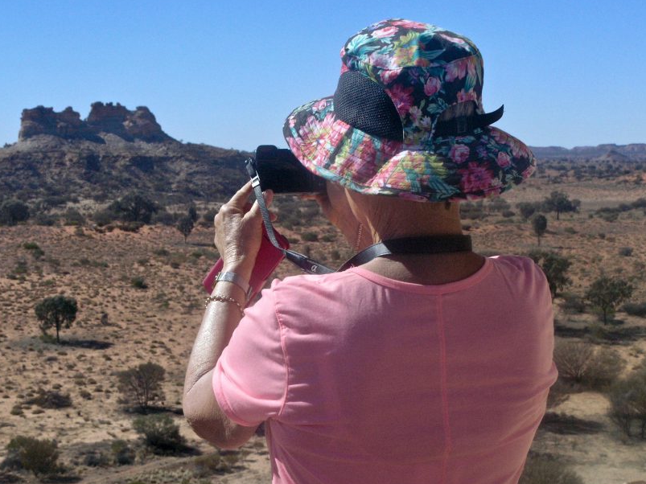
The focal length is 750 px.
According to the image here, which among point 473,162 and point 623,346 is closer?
point 473,162

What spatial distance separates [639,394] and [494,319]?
1229 centimetres

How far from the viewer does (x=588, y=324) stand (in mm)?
20697

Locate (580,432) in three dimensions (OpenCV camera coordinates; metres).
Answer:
(4.21, 3.13, 12.53)

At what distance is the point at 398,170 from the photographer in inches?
50.8

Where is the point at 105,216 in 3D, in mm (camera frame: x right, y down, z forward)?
(-13026, -1520, 44394)

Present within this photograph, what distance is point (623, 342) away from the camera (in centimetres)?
1901

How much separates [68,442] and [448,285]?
43.6 ft

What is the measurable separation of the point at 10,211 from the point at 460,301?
154 ft

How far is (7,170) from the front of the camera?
76.0 m

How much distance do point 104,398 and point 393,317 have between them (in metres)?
15.6

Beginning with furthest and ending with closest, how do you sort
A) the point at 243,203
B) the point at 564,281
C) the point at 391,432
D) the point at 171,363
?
1. the point at 564,281
2. the point at 171,363
3. the point at 243,203
4. the point at 391,432

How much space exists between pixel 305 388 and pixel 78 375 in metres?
16.9

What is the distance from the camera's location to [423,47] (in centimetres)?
132

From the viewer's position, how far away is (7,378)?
1661 cm

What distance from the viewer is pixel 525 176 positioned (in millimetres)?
1409

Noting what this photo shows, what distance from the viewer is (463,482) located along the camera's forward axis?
1.38 meters

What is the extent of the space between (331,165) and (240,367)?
1.29ft

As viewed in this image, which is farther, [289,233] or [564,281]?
[289,233]

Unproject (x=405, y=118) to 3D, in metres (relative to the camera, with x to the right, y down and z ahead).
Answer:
(0.14, -0.22, 1.31)

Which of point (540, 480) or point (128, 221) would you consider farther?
point (128, 221)

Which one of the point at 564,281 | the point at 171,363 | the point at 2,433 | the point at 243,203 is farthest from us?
the point at 564,281

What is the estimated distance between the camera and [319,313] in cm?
121
